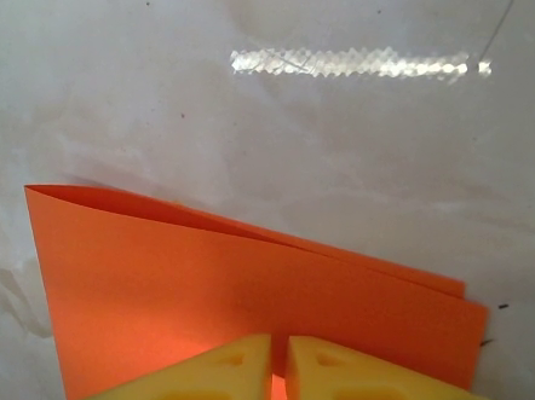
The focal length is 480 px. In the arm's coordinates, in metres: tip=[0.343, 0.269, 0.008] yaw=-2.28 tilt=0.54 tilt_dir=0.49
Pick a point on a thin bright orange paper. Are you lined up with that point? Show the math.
Thin bright orange paper: pixel (155, 283)
Going straight down, the gripper lands at: (286, 354)
Gap right in the image ≈ -0.030 m
Gap up in the image ≈ 0.010 m
Image right, in the arm's axes = (cos(yaw), sin(yaw)) = (cos(-2.28), sin(-2.28)) = (-0.651, -0.759)
Image up, in the arm's axes = (-sin(yaw), cos(yaw)) = (0.759, -0.651)
Move = gap right × image right + gap up × image up = -0.030 × (-0.651, -0.759) + 0.010 × (0.759, -0.651) = (0.027, 0.016) m
Goal = tip + move = (0.343, 0.269) + (0.027, 0.016) = (0.370, 0.285) m
Length of the move = √(0.027² + 0.016²) = 0.031 m
Lined up (within 0.02 m)? 0.031 ≥ 0.02, so no
